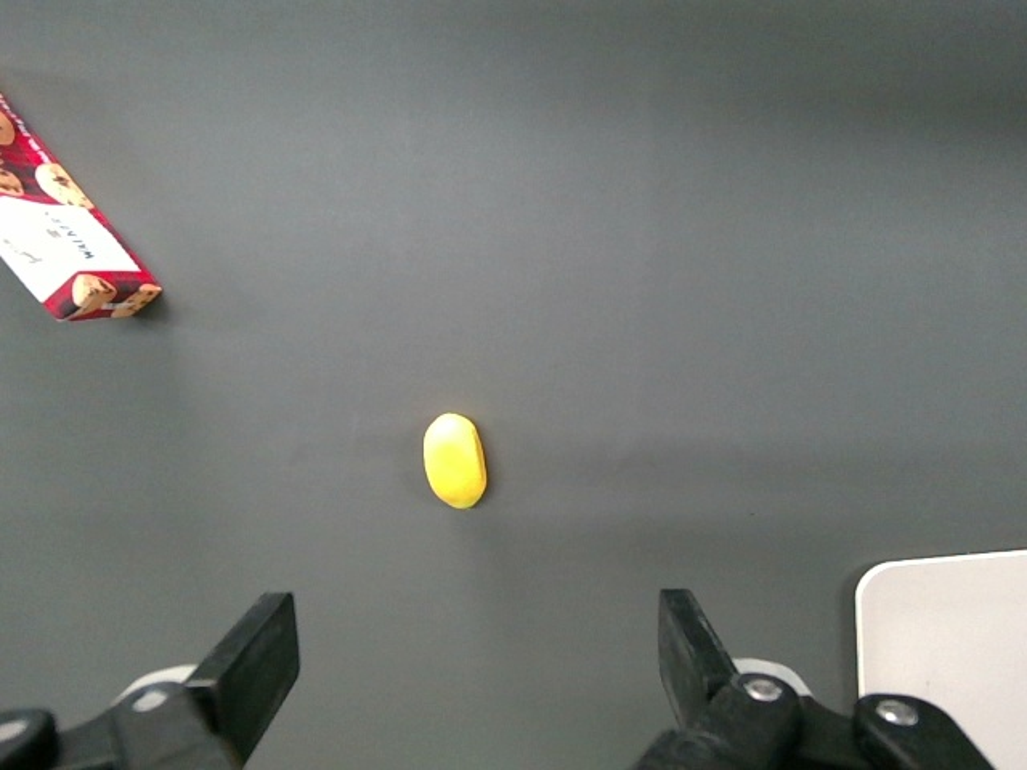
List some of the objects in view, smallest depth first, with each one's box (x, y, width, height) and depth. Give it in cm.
1. red cookie box: [0, 93, 162, 228]; 47.4 cm
2. yellow plastic egg: [424, 412, 62, 97]; 52.2 cm
3. white tray: [857, 550, 170, 220]; 57.7 cm

